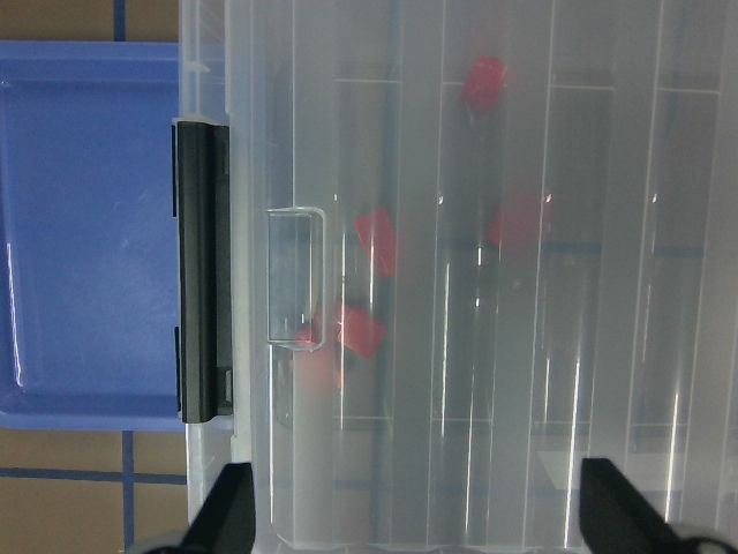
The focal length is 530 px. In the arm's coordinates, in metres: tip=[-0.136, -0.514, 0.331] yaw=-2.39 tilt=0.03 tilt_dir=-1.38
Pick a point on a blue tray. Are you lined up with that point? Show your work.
Blue tray: pixel (88, 109)
Spot straight below the gripper: (383, 311)
Gap right in the picture ≈ -0.250 m
Gap up in the picture ≈ 0.183 m
Picture right, in the arm's axes = (cos(yaw), sin(yaw)) = (cos(-2.39), sin(-2.39)) = (-0.731, -0.683)
Picture up, in the arm's axes = (-sin(yaw), cos(yaw)) = (0.683, -0.731)
Move = gap right × picture right + gap up × picture up = -0.250 × (-0.731, -0.683) + 0.183 × (0.683, -0.731) = (0.308, 0.037) m
New position = tip + move = (-0.136, -0.514) + (0.308, 0.037) = (0.172, -0.477) m
Length of the move = √(0.308² + 0.037²) = 0.310 m
Lined up (within 0.02 m)? 0.310 ≥ 0.02, so no
